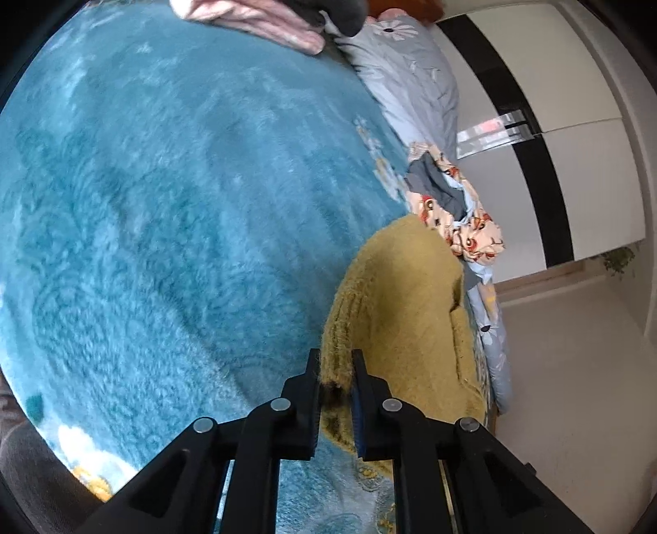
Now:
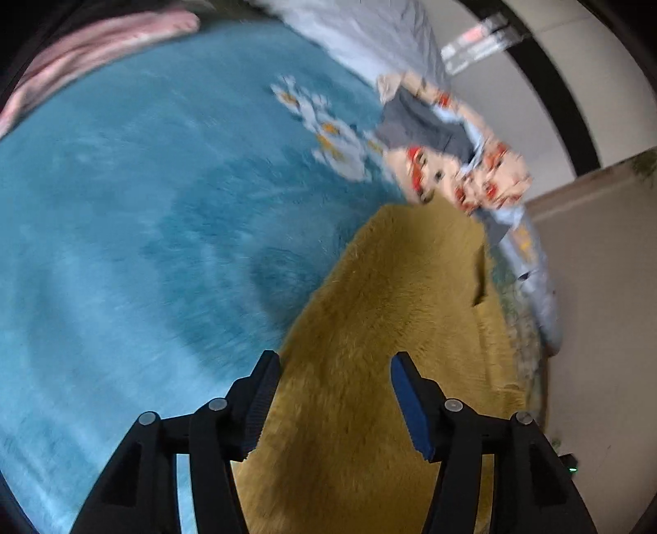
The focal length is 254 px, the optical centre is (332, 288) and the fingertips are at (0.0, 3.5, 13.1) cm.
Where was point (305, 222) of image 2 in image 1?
[370, 201]
